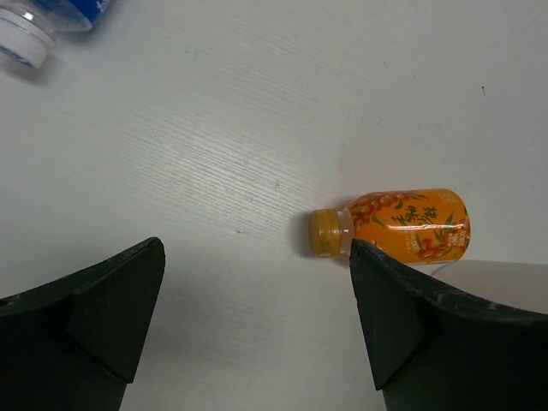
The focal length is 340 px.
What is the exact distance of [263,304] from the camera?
283 millimetres

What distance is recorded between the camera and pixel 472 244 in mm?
350

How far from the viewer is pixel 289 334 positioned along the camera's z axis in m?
0.289

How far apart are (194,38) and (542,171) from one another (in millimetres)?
403

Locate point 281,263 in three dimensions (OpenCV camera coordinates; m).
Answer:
(0.012, 0.047, 0.289)

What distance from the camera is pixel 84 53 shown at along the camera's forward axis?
9.85 inches

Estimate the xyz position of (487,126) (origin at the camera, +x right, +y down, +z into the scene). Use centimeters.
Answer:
(23.9, -8.9, 36.1)

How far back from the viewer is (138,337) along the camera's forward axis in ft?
0.400

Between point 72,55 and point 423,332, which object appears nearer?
point 423,332

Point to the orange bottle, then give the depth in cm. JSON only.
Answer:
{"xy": [402, 224], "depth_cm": 25.2}

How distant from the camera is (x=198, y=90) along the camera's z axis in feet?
0.899

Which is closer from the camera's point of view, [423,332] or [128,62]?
[423,332]

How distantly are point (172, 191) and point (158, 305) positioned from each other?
8.9 cm

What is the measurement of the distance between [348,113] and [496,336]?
28.5cm

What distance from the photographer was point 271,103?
292 millimetres

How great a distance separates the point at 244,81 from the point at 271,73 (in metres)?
0.027

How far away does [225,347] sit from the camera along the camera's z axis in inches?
10.75

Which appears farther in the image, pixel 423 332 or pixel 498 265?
pixel 498 265
